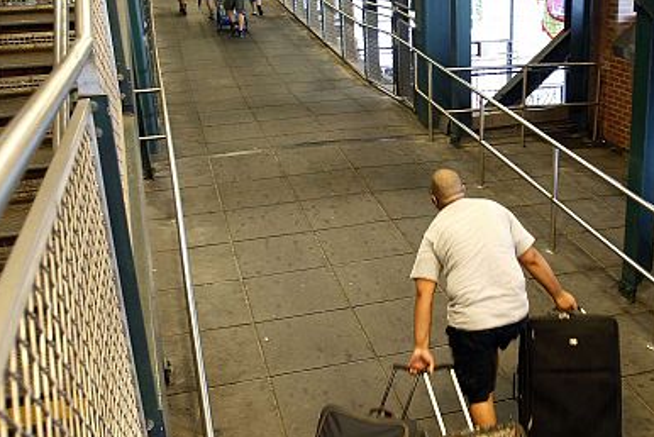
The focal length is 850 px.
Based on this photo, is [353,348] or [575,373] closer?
[575,373]

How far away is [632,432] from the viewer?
4622 millimetres

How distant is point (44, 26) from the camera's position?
516 cm

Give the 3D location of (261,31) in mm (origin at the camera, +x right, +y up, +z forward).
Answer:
(-1394, 4148, 19367)

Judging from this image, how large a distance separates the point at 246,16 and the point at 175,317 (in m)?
15.1

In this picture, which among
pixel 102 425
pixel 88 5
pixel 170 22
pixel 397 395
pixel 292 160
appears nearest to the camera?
pixel 102 425

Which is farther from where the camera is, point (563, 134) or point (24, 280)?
point (563, 134)

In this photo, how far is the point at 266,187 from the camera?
901cm

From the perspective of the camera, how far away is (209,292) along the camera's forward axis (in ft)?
21.9

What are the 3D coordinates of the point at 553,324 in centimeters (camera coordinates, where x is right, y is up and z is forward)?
(112, -52, 408)

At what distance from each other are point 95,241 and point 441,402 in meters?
3.26

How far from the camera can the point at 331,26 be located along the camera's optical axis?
17015 millimetres

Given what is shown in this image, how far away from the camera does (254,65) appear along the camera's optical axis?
15.7 metres

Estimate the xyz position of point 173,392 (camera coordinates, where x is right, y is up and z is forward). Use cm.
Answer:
(-91, -106, 528)

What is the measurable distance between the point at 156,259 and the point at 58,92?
584cm

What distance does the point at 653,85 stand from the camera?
595cm

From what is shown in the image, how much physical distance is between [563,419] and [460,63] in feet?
23.8

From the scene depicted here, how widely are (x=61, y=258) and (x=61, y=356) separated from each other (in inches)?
7.3

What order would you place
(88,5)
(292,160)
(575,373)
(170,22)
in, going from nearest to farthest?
(88,5)
(575,373)
(292,160)
(170,22)

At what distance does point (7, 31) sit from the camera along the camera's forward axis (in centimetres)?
511

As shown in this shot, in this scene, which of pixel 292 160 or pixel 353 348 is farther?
pixel 292 160

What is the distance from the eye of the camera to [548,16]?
16086mm

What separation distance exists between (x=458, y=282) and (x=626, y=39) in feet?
22.0
